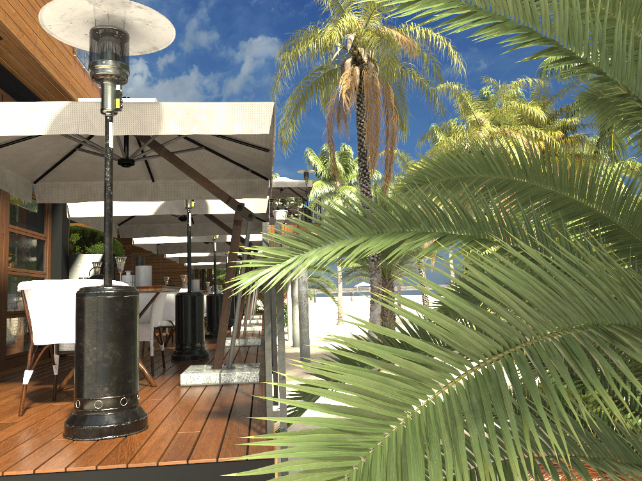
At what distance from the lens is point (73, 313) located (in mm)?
3400

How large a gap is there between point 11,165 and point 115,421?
10.9ft

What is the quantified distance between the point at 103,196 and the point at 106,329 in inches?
131

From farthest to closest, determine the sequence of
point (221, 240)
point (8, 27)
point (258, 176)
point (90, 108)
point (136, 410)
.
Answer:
point (221, 240) > point (258, 176) > point (8, 27) > point (90, 108) > point (136, 410)

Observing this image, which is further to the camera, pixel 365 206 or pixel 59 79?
pixel 365 206

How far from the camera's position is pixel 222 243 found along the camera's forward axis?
12.5 metres

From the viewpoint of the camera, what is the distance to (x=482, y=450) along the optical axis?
102cm

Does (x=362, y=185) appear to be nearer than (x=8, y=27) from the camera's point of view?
No

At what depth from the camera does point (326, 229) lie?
261 centimetres

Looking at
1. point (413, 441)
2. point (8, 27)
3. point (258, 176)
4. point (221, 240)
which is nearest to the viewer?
point (413, 441)

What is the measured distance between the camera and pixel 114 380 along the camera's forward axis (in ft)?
9.09

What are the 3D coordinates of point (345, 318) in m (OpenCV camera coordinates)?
(2.57, 8.21, 60.17)

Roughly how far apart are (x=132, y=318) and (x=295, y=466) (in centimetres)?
208

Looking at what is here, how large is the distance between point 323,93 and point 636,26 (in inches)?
701

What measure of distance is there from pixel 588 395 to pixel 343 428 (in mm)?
6984

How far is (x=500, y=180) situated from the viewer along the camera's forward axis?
3422 millimetres

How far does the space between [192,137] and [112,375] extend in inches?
111

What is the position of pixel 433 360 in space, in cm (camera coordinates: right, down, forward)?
(23, 25, 118)

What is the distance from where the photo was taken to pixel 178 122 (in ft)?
11.5

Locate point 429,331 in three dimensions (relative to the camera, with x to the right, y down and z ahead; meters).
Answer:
(0.23, 0.19, 1.19)

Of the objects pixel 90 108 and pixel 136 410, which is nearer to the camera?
pixel 136 410

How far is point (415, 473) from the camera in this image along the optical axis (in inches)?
38.9

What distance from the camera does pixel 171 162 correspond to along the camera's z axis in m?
4.67
